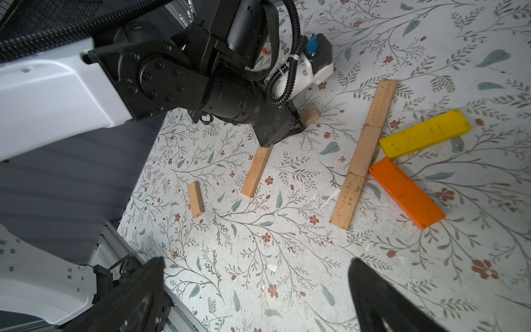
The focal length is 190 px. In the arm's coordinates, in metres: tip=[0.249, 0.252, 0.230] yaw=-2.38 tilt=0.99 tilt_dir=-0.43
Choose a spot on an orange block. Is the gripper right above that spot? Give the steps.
Orange block: pixel (407, 192)
Where the gripper would land: (333, 259)
Error right in the image ≈ 0.104 m
Error up in the image ≈ 0.075 m
Image right, in the arm's axes = (cos(yaw), sin(yaw)) = (cos(-2.38), sin(-2.38)) = (-0.724, -0.690)
Image up, in the arm's axes = (-sin(yaw), cos(yaw)) = (0.690, -0.724)
Move = error right * image right + error up * image up = 0.104 * (-0.724, -0.690) + 0.075 * (0.690, -0.724) = (-0.024, -0.126) m
New position = tip + move = (0.249, 0.252) + (-0.024, -0.126) = (0.225, 0.126) m
Distance to move = sqrt((-0.024)^2 + (-0.126)^2) = 0.128 m
Lined up (within 0.02 m)? 0.128 >= 0.02, so no
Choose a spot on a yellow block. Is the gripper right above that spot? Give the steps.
Yellow block: pixel (425, 133)
Where the gripper would land: (333, 259)
Error right in the image ≈ 0.142 m
Error up in the image ≈ 0.145 m
Image right, in the arm's axes = (cos(yaw), sin(yaw)) = (cos(-2.38), sin(-2.38)) = (-0.724, -0.690)
Image up, in the arm's axes = (-sin(yaw), cos(yaw)) = (0.690, -0.724)
Move = error right * image right + error up * image up = 0.142 * (-0.724, -0.690) + 0.145 * (0.690, -0.724) = (-0.003, -0.203) m
New position = tip + move = (0.249, 0.252) + (-0.003, -0.203) = (0.246, 0.049) m
Distance to move = sqrt((-0.003)^2 + (-0.203)^2) = 0.203 m
Lined up (within 0.02 m)? 0.203 >= 0.02, so no
